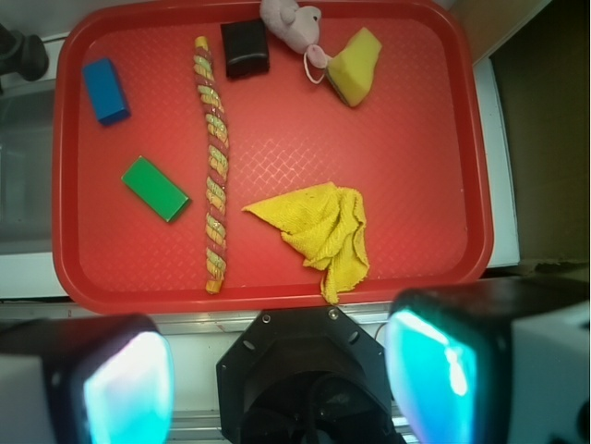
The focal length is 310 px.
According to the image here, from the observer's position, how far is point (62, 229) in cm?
29.0

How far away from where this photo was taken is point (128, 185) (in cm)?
30.1

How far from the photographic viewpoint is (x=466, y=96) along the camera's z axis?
0.303 metres

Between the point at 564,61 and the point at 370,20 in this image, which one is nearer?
the point at 564,61

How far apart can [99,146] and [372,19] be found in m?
0.325

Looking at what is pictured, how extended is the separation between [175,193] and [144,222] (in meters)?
0.046

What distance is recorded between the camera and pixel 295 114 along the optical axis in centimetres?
31.3

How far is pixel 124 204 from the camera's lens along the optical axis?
0.307 m

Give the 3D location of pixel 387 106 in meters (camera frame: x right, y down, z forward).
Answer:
(0.112, -0.125, 0.315)

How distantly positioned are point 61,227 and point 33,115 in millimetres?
149

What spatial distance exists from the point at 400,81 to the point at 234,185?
8.19 inches

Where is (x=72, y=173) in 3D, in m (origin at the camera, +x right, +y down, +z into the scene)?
(-0.217, -0.055, 0.305)

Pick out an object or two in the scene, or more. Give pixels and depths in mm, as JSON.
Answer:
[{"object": "yellow cloth", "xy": [319, 231], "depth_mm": 290}]

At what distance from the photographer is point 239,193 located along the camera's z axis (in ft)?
1.007

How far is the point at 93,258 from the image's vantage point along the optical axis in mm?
303

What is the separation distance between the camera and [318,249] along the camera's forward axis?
29.1cm
